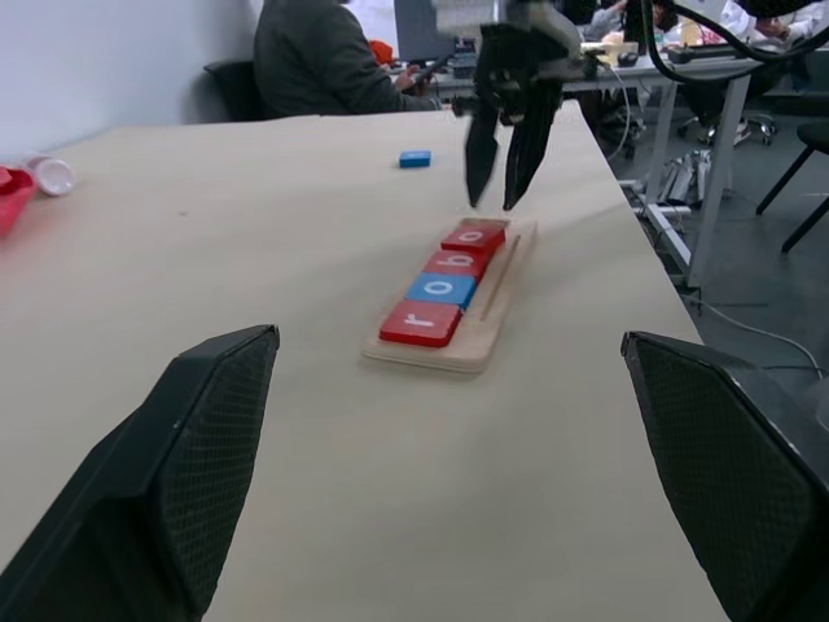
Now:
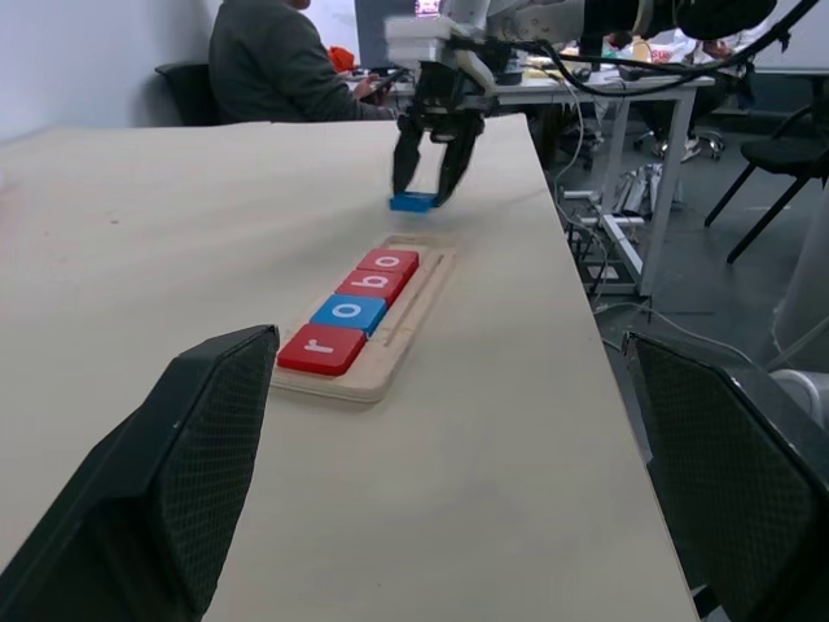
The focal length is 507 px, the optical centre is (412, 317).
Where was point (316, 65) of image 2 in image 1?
[359, 58]
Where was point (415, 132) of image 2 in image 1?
[487, 113]
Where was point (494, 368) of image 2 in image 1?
[593, 343]
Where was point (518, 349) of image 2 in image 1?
[615, 324]
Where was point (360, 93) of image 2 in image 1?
[402, 86]
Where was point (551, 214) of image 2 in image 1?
[622, 195]
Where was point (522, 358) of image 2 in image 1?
[621, 333]
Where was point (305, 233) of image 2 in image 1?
[375, 217]
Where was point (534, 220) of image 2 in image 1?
[606, 201]
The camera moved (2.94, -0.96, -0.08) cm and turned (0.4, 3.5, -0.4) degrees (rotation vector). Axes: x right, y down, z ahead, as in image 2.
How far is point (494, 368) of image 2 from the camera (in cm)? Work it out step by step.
Match in image 1: (593, 343)
Lens distortion: small
Without the rotation = (593, 343) rotated by (-0.4, -3.5, 0.4) degrees = (559, 347)
Parallax in x = 559 − 494 = 65 px
Pixels from centre = 559 − 412 = 147 px
Depth = (focal length × move right − pixels from centre × move ahead) ÷ parallax = (507 × 2.94 − 147 × (-0.08)) ÷ 65 = (1490.58 − (-11.76)) ÷ 65 = 1502.34 ÷ 65 = 23.1 cm
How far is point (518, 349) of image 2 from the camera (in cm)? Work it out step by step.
Match in image 1: (615, 324)
Lens distortion: small
Without the rotation = (615, 324) rotated by (-0.4, -3.5, 0.4) degrees = (580, 329)
Parallax in x = 580 − 518 = 62 px
Pixels from centre = 580 − 412 = 168 px
Depth = (focal length × move right − pixels from centre × move ahead) ÷ parallax = (507 × 2.94 − 168 × (-0.08)) ÷ 62 = (1490.58 − (-13.44)) ÷ 62 = 1504.02 ÷ 62 = 24.3 cm
